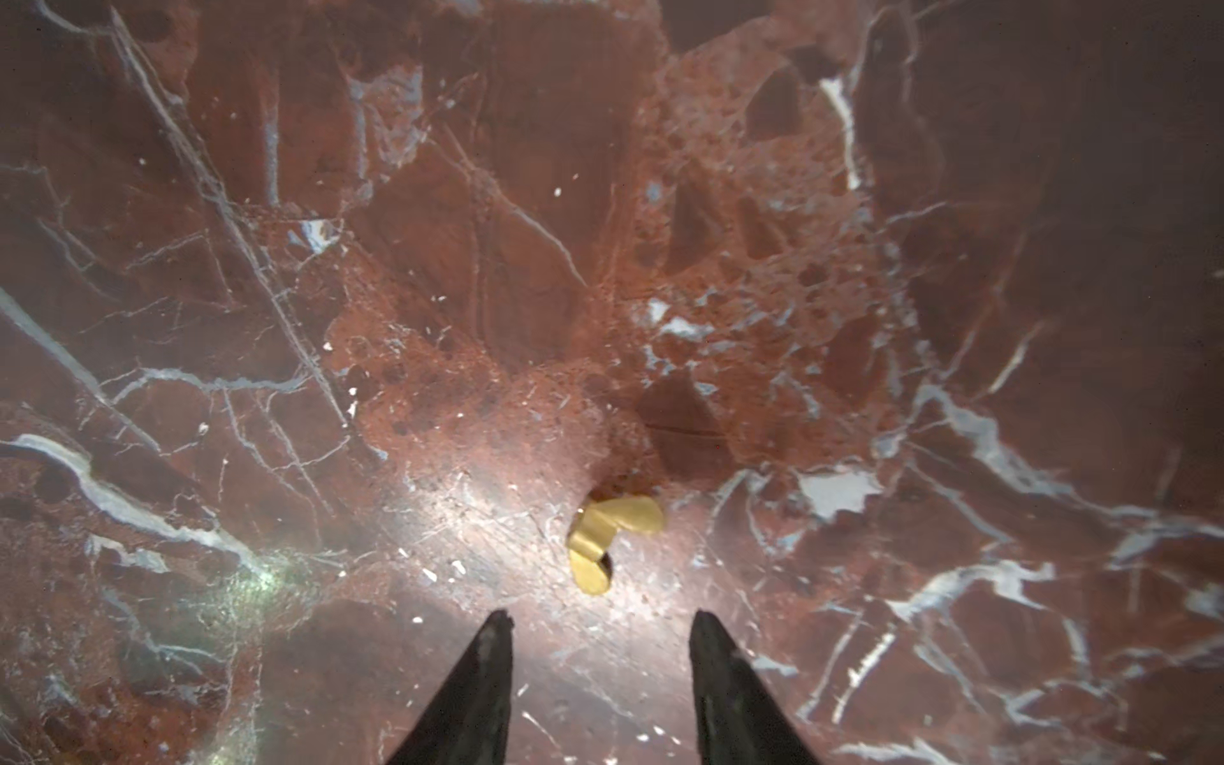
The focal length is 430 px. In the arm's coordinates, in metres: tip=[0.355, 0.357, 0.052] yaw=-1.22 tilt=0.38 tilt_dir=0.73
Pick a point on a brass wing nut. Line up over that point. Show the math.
Brass wing nut: pixel (592, 527)
Where the gripper would land: (622, 542)
Offset right in the image ≈ -0.007 m
Offset up in the image ≈ 0.009 m
Image right, in the arm's axes = (cos(yaw), sin(yaw)) = (cos(-1.22), sin(-1.22)) = (0.344, -0.939)
Image up, in the arm's axes = (-sin(yaw), cos(yaw)) = (0.939, 0.344)
Move = offset right · image right + offset up · image up = -0.007 · (0.344, -0.939) + 0.009 · (0.939, 0.344) = (0.006, 0.010) m
Goal = tip + move = (0.355, 0.357) + (0.006, 0.010) = (0.361, 0.367) m
Distance to move = √(0.006² + 0.010²) = 0.012 m
Lined up to begin with (within 0.02 m)? 0.012 < 0.02, so yes
